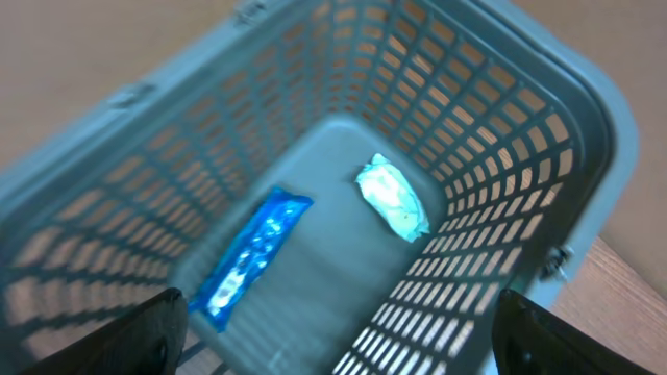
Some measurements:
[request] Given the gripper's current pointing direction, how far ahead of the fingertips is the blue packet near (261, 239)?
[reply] 274mm
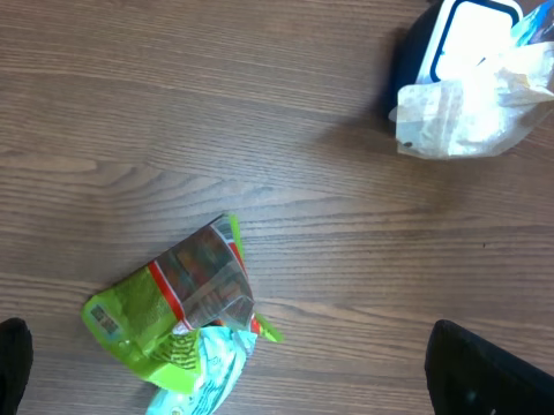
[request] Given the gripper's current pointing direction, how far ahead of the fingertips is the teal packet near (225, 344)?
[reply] 182mm
